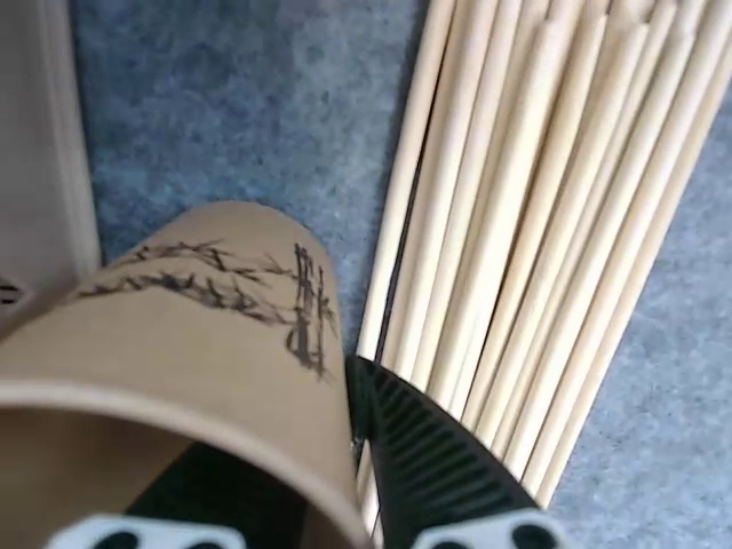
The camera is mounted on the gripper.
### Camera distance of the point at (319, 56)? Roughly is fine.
5in

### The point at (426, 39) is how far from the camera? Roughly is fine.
5in

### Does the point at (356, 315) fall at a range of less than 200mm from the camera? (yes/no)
yes

